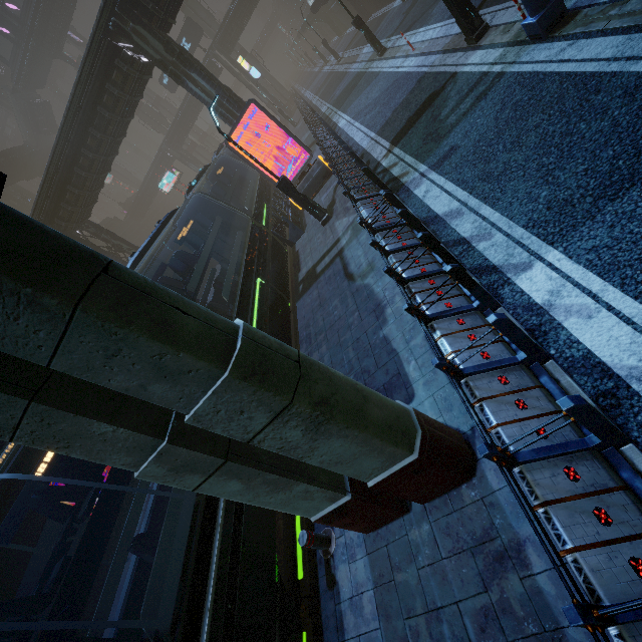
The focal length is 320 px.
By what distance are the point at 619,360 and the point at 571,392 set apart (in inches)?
23.7

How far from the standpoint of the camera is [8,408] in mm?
2643

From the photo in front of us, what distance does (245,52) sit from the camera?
47.3 m

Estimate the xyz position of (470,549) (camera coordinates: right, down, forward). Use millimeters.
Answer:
(1830, 2784, 3916)

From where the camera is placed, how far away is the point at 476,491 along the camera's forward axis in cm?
417

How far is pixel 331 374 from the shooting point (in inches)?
132

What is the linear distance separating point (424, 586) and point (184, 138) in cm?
5451

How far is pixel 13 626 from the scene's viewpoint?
326 centimetres

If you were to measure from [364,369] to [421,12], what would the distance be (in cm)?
2111

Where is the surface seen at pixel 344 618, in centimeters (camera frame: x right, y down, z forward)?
(35, 440, 475)

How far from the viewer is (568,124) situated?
585 centimetres

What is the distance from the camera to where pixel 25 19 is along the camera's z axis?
3903cm

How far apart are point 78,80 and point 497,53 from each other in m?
19.7

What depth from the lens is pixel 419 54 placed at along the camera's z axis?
14.4 m

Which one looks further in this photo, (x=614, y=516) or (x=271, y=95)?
(x=271, y=95)

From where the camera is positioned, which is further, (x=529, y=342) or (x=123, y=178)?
(x=123, y=178)

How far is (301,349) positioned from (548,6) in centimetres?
1016

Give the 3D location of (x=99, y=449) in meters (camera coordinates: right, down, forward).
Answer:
(-2.14, 1.25, 3.11)

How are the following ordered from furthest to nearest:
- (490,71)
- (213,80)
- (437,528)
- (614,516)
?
1. (213,80)
2. (490,71)
3. (437,528)
4. (614,516)

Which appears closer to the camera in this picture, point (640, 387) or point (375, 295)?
point (640, 387)

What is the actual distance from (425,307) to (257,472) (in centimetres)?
366

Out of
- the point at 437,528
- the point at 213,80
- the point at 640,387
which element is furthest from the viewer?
the point at 213,80

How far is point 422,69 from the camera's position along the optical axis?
13.1 metres
